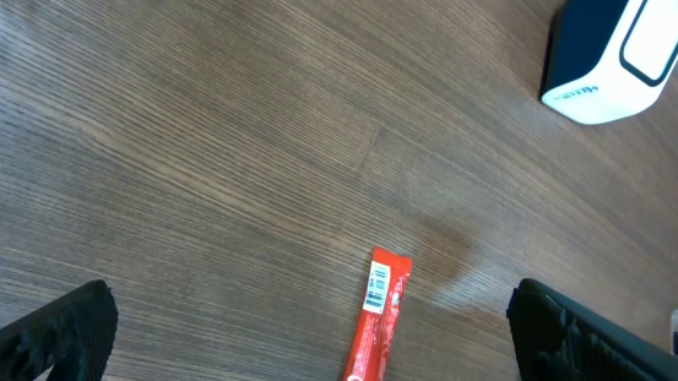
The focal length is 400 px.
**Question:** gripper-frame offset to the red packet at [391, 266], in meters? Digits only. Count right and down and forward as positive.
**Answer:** [0.055, 0.119, 0.151]

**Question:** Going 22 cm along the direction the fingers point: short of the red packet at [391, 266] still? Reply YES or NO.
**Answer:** NO

